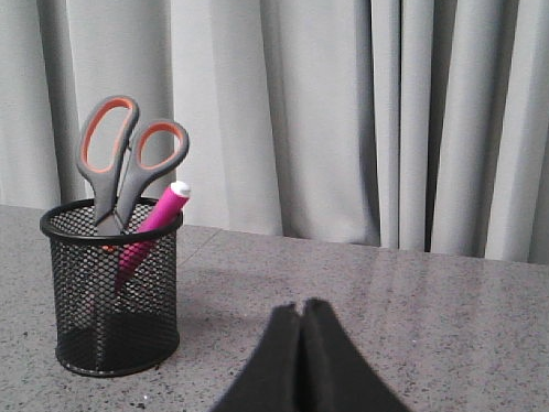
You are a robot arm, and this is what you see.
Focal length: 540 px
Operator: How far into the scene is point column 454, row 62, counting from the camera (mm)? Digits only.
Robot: 546
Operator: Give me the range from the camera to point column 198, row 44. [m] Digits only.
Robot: 0.592
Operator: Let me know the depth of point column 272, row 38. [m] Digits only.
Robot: 0.603
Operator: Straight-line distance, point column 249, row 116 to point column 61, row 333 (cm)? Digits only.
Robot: 31.6
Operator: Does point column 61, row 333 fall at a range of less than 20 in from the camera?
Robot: Yep.
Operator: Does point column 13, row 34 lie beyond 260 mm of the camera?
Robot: Yep.
